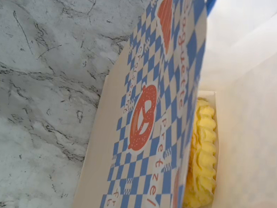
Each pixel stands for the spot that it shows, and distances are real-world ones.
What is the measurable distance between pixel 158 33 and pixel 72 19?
0.872 ft

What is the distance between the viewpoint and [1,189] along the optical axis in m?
0.277

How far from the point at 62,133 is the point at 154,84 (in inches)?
8.53

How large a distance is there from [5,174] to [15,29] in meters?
0.172

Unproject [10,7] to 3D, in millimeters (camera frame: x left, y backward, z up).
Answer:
(162, -349, 114)

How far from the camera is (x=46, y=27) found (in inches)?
13.99

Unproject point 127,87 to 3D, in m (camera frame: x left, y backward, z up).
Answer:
(0.007, -0.194, 0.011)

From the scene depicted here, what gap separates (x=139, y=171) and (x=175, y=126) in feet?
0.125

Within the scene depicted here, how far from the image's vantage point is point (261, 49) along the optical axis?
8.50 inches

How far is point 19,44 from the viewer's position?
1.102ft

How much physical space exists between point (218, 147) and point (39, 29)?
10.93 inches

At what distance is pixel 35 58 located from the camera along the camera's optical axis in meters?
0.337

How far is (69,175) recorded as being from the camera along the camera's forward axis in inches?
11.90

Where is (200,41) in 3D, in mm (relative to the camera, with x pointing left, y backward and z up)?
(-24, -89, 22)

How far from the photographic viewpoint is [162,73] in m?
0.123

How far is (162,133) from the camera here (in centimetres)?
10.7

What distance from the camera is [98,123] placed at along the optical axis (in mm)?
286
